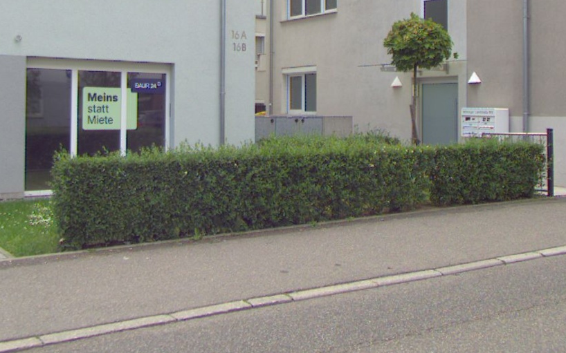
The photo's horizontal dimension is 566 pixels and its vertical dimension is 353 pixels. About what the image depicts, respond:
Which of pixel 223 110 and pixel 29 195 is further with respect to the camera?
pixel 223 110

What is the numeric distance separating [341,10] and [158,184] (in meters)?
11.5

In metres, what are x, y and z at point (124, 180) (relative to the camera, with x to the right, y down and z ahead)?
(-1.75, 0.05, 7.38)

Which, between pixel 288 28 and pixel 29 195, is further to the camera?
pixel 288 28

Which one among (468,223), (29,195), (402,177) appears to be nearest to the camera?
(468,223)

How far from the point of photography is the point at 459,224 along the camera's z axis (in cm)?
900

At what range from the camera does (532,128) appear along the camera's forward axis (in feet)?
45.7

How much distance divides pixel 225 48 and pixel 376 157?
499 centimetres

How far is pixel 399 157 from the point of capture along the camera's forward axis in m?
9.89

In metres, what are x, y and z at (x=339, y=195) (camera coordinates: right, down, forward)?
(0.75, 0.24, 9.65)

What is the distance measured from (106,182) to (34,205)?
293 centimetres

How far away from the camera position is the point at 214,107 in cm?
1343

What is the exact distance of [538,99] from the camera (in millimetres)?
13752

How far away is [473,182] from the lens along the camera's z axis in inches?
429

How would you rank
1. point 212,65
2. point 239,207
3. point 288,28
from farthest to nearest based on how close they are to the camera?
point 288,28, point 212,65, point 239,207

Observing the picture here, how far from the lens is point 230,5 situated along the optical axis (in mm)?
13429

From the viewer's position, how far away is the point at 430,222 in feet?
29.9

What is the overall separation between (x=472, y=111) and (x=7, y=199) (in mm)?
9225

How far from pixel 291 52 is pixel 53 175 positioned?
522 inches

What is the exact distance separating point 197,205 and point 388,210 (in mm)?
2967

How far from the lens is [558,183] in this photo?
1309 centimetres

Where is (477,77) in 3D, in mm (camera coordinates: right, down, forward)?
(4046, -2032, 14755)

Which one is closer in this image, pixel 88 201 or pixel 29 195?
pixel 88 201
